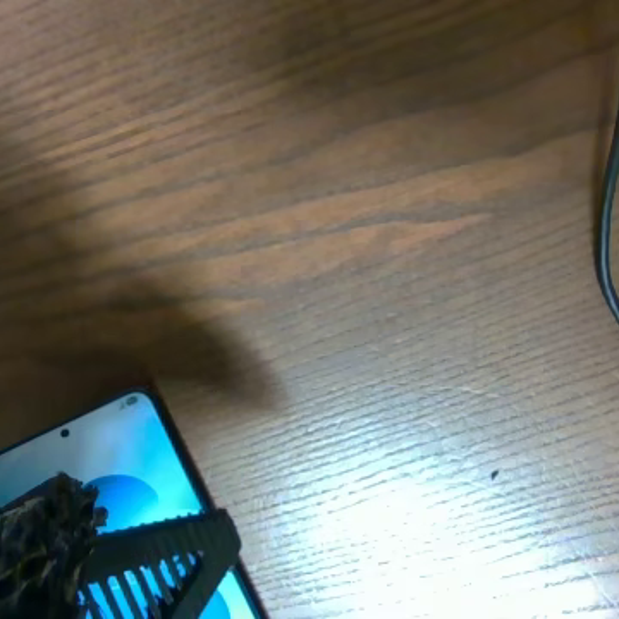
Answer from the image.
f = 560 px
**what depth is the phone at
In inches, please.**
9.3

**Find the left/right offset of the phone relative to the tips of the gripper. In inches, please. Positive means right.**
-3.9

